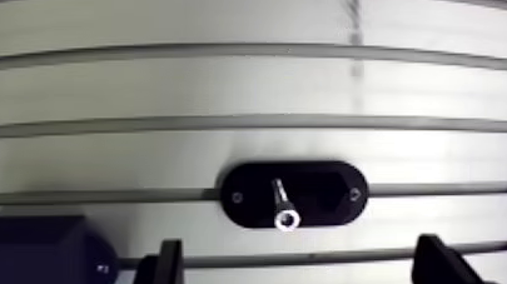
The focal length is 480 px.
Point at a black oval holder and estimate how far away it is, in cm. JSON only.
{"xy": [329, 194], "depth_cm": 31.1}
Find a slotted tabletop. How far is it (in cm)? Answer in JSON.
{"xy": [188, 74], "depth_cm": 31.7}
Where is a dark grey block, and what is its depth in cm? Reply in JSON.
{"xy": [20, 283], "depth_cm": 27.0}
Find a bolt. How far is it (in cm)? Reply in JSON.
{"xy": [281, 203], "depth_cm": 29.1}
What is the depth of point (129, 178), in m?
0.33
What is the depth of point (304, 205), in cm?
31.0
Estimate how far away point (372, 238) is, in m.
0.35
